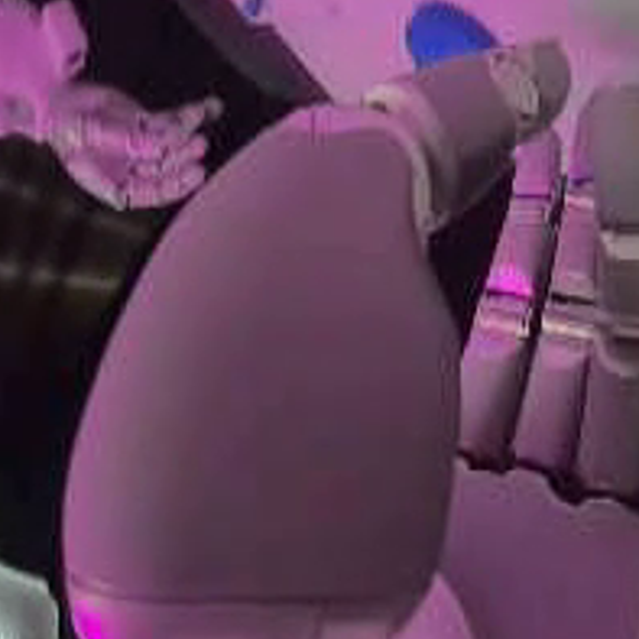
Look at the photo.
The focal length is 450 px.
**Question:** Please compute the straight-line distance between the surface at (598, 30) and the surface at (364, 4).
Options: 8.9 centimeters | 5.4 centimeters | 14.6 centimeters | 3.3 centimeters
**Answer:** 14.6 centimeters

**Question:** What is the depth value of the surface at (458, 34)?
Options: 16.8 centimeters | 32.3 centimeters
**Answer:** 16.8 centimeters

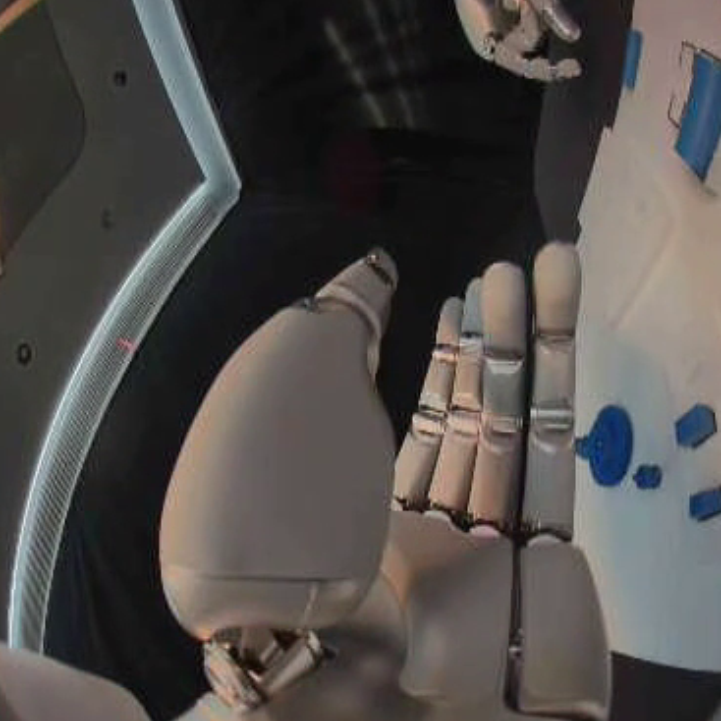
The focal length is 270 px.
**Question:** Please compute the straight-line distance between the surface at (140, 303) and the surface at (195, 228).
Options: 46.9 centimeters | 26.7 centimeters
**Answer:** 46.9 centimeters

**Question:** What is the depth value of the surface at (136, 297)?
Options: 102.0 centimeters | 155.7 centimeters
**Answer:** 102.0 centimeters

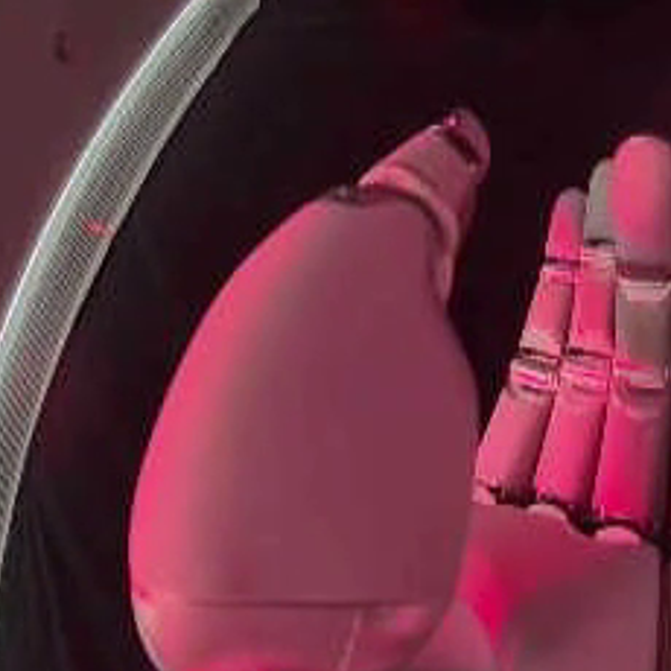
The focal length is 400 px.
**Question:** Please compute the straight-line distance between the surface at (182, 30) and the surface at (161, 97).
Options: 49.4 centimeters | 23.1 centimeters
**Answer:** 23.1 centimeters

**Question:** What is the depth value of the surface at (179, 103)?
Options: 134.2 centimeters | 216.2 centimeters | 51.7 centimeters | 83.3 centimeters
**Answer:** 134.2 centimeters

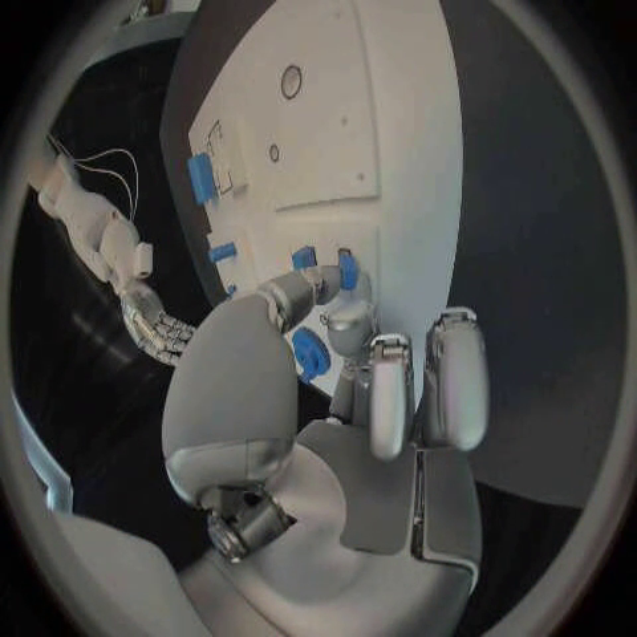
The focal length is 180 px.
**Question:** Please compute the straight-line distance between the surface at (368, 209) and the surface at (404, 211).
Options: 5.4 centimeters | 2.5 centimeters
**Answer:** 2.5 centimeters

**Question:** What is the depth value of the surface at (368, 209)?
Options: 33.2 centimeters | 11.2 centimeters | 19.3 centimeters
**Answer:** 11.2 centimeters

